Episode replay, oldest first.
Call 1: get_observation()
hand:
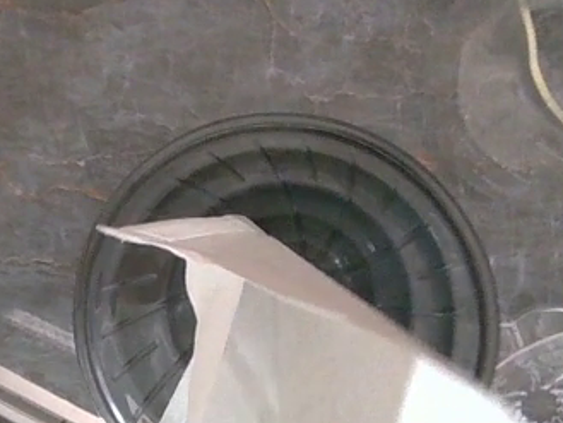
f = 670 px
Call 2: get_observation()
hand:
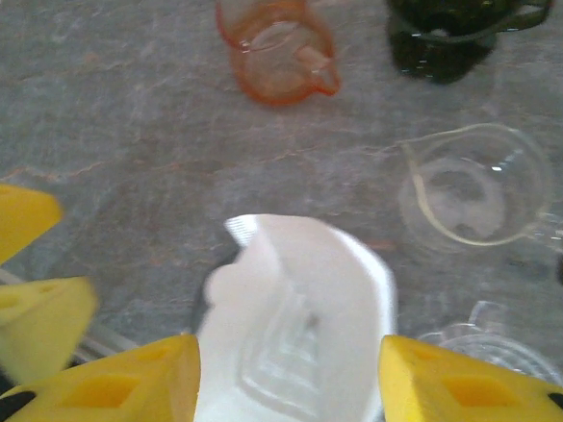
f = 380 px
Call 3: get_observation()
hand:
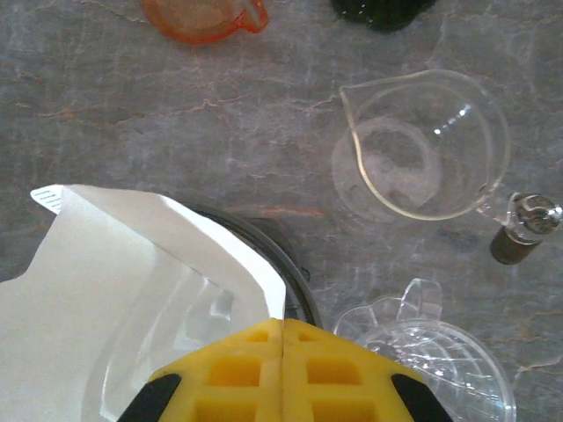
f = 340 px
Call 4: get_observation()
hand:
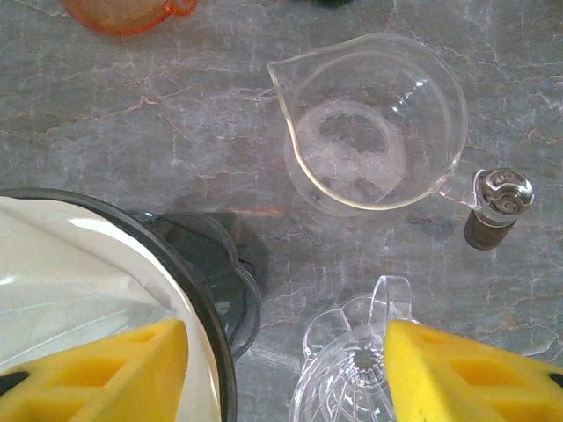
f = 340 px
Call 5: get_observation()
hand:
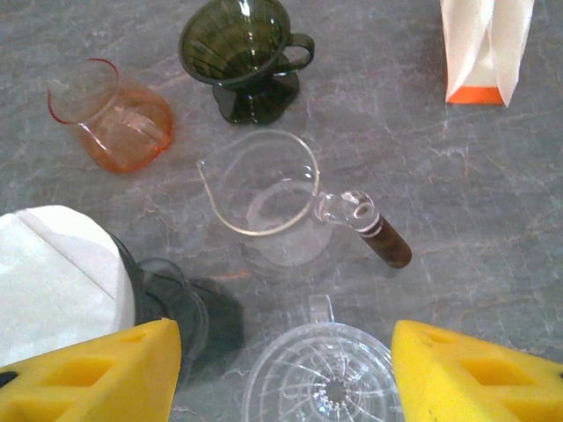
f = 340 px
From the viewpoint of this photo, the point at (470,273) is 286 mm away.
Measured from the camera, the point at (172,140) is 391 mm away.
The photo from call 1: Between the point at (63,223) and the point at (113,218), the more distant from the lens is the point at (63,223).
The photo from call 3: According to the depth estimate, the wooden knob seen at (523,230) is 172 mm from the camera.
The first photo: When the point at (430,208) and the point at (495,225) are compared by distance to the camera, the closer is the point at (430,208).
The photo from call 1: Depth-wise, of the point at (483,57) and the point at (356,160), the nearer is the point at (356,160).
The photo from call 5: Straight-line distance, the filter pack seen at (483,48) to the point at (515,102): 76 mm.
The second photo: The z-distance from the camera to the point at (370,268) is 167 mm.
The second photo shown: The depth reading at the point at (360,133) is 359 mm.
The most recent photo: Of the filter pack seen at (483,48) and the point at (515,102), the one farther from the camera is the point at (515,102).
